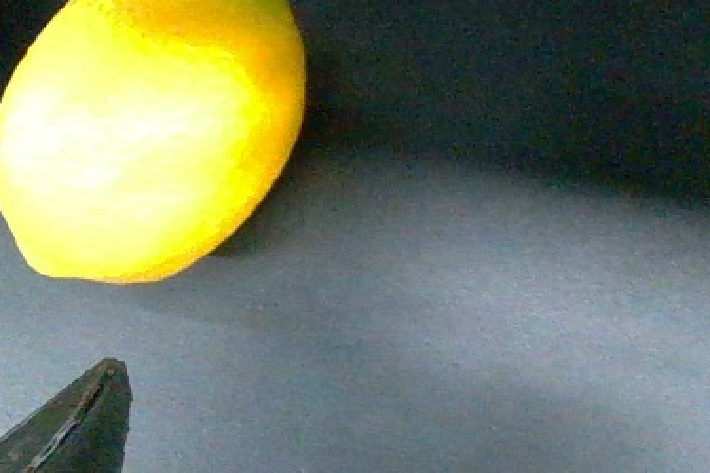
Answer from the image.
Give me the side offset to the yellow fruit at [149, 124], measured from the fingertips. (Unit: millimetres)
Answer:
52 mm left
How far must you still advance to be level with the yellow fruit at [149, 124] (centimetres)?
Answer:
6.2 cm
